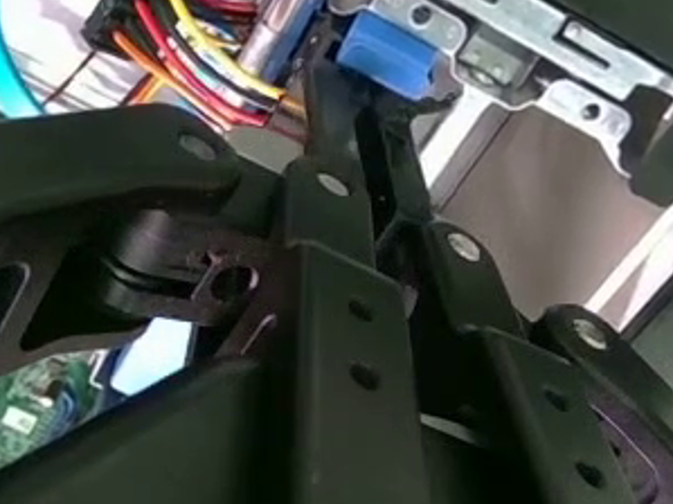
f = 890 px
the spot at 602,129 compared to the spot at 86,84, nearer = the spot at 602,129
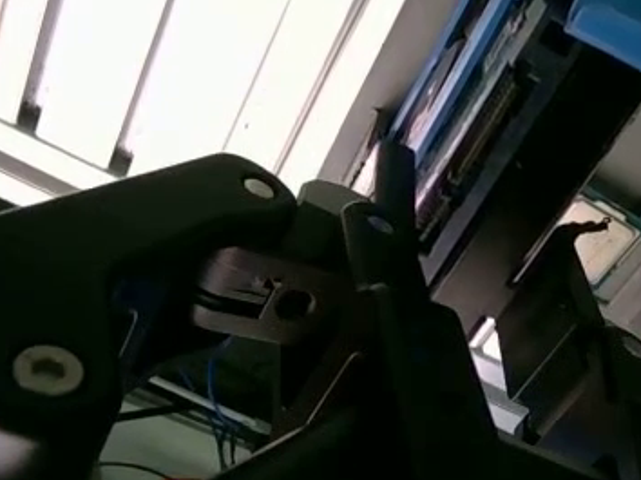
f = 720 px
the spot at 238,209 compared to the spot at 47,53, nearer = the spot at 238,209
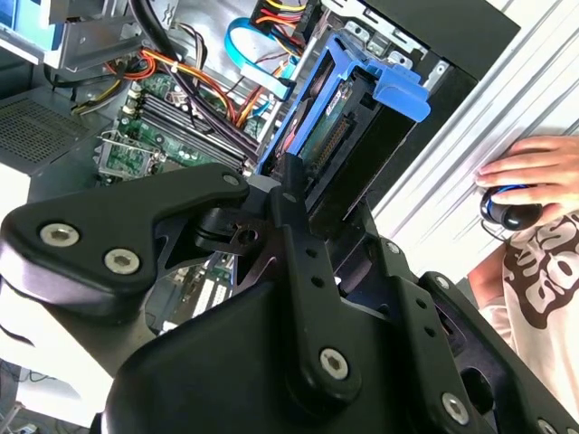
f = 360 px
the spot at 161,217 compared to the spot at 514,80, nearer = the spot at 161,217
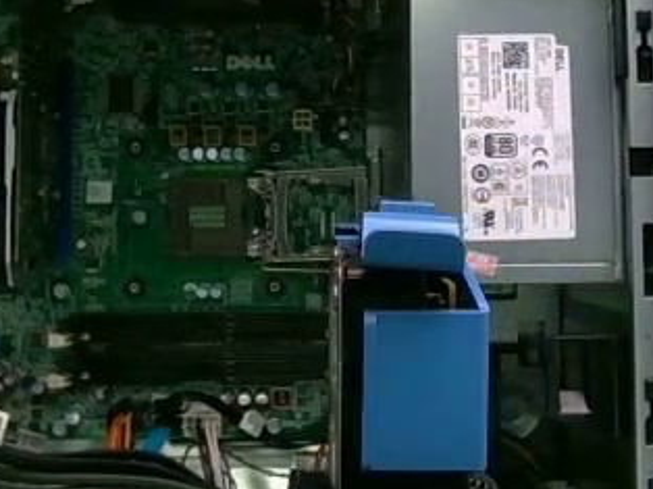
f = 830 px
the spot at 410,273 compared to the spot at 423,1, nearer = the spot at 410,273
